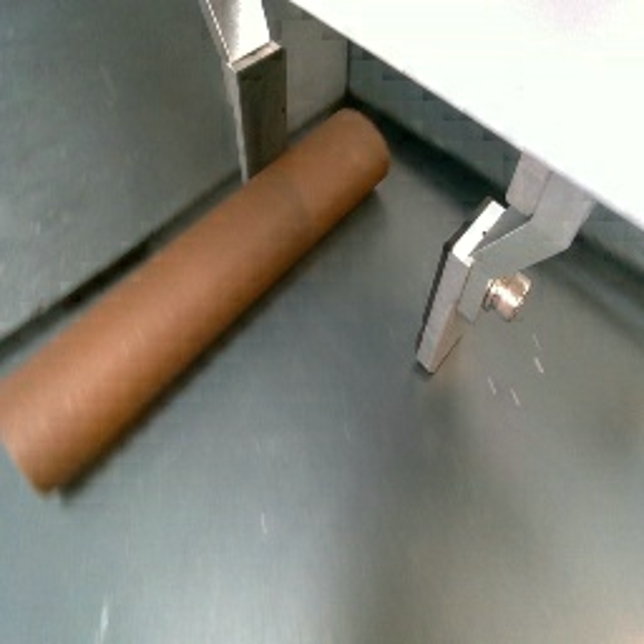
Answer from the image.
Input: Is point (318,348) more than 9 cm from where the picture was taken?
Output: Yes
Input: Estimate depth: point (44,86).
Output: About 14.5 cm from the camera.
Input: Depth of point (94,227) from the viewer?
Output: 15.3 cm or so.
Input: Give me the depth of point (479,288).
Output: Approximately 10.6 cm.
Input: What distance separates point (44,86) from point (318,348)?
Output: 12.6 cm
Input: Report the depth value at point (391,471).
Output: Around 11.5 cm.
